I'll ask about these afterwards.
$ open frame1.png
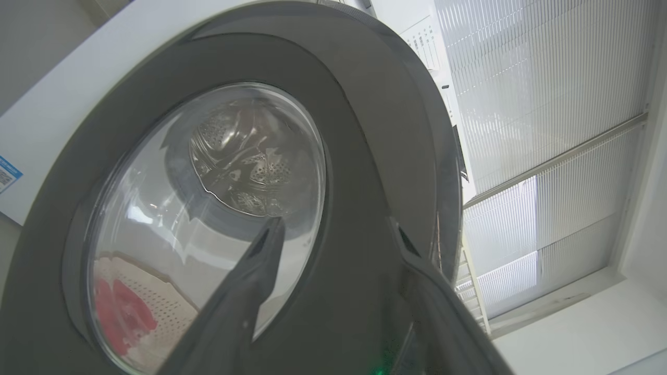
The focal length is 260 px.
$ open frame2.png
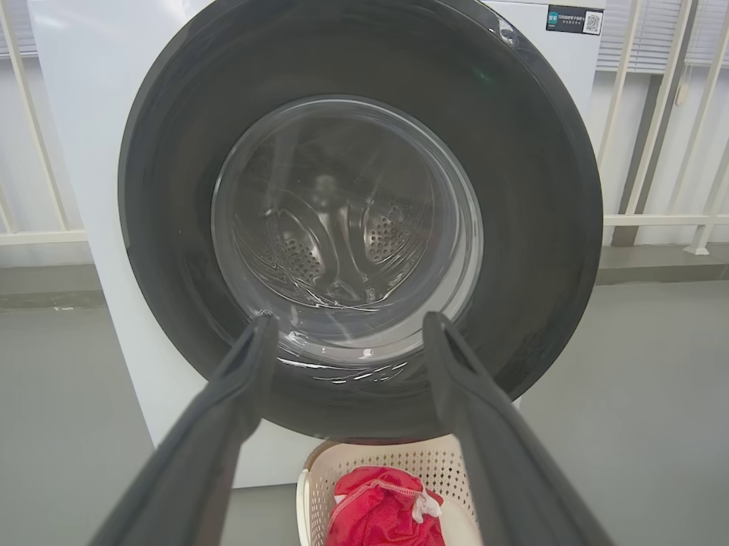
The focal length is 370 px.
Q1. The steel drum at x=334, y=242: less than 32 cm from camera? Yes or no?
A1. no

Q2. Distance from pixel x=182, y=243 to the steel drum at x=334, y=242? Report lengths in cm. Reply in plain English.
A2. The distance separating the steel drum at x=334, y=242 and pixel x=182, y=243 is roughly 18.2 cm.

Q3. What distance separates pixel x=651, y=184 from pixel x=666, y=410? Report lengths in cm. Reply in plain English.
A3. A string stretched from pixel x=651, y=184 to pixel x=666, y=410 would measure 101.0 cm.

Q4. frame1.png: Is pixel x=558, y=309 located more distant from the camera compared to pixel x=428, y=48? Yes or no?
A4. yes

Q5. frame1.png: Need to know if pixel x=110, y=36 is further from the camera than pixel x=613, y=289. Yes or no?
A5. no

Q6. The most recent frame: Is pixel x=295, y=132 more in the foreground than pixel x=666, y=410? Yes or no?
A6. yes

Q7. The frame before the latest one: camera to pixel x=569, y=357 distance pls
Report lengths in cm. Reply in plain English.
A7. Pixel x=569, y=357 lies at roughly 179.5 cm from the camera.

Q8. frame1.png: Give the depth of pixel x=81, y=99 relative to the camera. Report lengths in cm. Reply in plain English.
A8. Along the camera's viewing axis, pixel x=81, y=99 is 34.6 cm out.

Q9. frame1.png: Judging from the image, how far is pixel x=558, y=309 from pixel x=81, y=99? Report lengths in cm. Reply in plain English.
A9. The distance of pixel x=558, y=309 from pixel x=81, y=99 is about 303.0 cm.

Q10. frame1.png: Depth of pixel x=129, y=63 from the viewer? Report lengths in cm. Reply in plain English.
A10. The range from the camera to pixel x=129, y=63 is 33.5 cm.

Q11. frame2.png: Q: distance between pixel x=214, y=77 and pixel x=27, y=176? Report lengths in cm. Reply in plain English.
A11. The vector from pixel x=214, y=77 to pixel x=27, y=176 has a length of 116.7 cm.

